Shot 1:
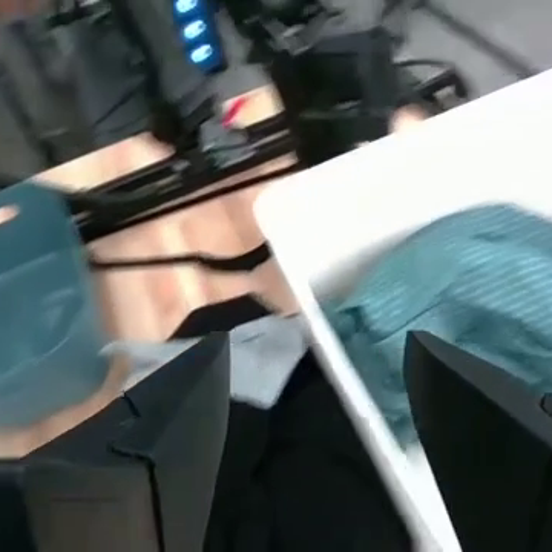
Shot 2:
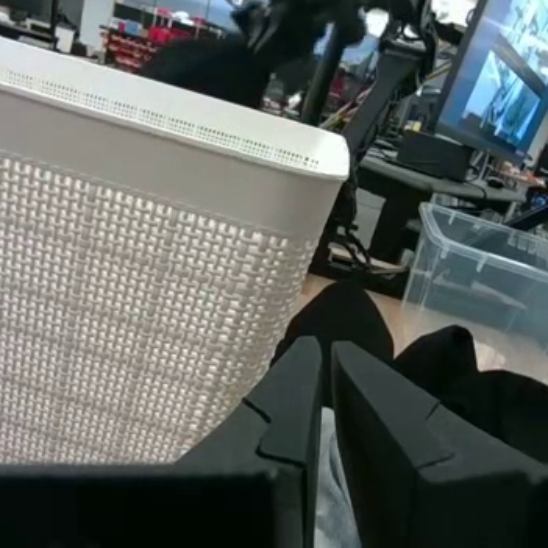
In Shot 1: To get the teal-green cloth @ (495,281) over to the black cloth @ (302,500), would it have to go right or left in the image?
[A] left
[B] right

[A] left

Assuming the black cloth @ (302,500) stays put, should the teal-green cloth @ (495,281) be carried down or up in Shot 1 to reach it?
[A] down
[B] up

[A] down

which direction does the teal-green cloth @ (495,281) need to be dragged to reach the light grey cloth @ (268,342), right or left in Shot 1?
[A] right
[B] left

[B] left

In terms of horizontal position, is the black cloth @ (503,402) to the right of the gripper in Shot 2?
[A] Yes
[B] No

[A] Yes

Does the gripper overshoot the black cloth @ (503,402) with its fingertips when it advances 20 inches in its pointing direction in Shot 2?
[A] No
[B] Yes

[B] Yes

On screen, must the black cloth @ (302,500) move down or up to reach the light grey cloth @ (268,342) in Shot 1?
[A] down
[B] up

[B] up

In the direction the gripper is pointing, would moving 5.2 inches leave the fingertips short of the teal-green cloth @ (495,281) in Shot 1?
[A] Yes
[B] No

[A] Yes

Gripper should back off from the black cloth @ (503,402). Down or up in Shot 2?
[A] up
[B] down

[A] up

